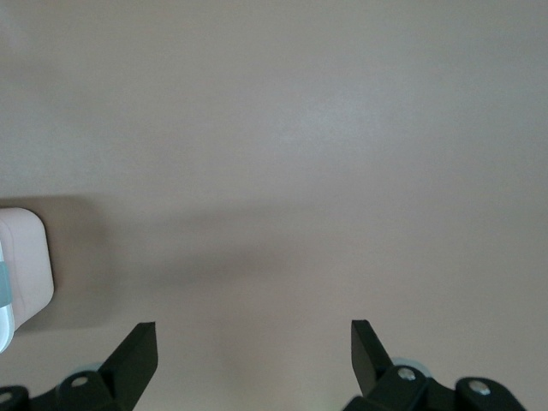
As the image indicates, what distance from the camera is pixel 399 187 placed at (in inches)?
22.94

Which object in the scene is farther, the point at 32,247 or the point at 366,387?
the point at 32,247

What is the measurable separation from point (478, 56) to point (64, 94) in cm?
70.7

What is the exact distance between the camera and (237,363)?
2.097ft

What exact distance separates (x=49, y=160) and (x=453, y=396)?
0.686 m

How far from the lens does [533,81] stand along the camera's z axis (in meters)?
0.550

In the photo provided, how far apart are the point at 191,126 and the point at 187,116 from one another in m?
0.017

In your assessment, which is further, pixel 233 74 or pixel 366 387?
pixel 233 74

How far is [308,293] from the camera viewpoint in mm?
615

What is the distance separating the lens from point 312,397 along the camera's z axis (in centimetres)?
64.7

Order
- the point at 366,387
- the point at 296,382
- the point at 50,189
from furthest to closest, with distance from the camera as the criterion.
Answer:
the point at 296,382
the point at 50,189
the point at 366,387

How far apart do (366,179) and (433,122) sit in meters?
0.148

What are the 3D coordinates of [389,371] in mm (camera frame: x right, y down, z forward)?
(38, 56, 111)

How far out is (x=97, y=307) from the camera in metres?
0.628

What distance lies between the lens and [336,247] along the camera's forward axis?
60.1 cm

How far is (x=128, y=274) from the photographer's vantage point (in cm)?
61.7

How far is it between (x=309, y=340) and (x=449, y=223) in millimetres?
337

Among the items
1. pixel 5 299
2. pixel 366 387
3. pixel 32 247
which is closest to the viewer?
pixel 366 387

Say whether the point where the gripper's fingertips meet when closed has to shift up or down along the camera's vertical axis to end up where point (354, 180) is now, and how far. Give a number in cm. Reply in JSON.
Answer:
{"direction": "up", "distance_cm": 10.7}

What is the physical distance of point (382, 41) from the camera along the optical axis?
1.796 feet

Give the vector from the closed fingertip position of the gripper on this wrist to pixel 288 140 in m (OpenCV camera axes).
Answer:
(0.033, -0.174, 0.411)

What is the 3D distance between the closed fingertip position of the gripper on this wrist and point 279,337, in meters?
0.503

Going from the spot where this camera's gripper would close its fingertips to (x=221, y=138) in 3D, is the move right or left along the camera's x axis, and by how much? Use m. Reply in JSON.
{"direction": "left", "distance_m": 0.084}

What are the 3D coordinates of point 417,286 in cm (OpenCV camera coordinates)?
(26.1, 14.7, 60.9)

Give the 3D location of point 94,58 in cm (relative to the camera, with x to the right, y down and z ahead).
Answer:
(-31.0, -25.4, 56.1)

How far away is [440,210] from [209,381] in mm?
544

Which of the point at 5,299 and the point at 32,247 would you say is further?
the point at 32,247
